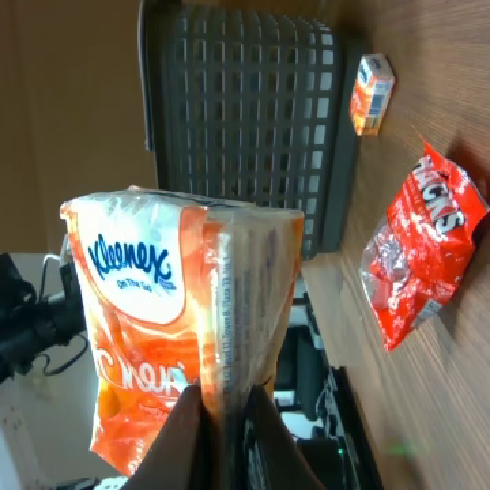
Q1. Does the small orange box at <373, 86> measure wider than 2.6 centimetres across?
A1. yes

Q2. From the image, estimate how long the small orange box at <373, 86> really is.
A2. 8.5 centimetres

